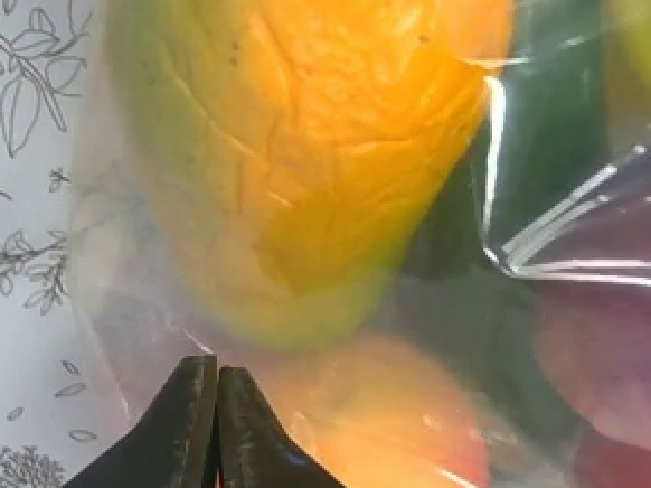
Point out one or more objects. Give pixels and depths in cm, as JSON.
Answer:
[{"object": "fake food", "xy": [307, 66], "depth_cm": 12.3}]

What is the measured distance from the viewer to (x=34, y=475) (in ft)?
0.72

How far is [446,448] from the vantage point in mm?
171

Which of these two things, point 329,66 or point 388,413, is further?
point 388,413

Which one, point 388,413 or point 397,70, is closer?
point 397,70

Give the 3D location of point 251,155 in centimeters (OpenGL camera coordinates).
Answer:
(-1.1, 1.3, -13.0)

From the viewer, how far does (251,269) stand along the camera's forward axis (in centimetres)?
14.5

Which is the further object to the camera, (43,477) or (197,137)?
(43,477)

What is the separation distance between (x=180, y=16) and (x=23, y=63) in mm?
69

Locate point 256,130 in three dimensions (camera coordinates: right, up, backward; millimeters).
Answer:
(-10, 16, -128)

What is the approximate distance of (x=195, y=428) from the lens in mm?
108

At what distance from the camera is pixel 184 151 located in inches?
5.27

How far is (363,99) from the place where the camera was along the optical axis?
0.13m

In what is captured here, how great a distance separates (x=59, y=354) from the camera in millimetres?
208

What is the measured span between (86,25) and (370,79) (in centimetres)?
8.1

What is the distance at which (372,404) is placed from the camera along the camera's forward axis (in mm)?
168

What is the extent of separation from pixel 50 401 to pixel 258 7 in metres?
0.13
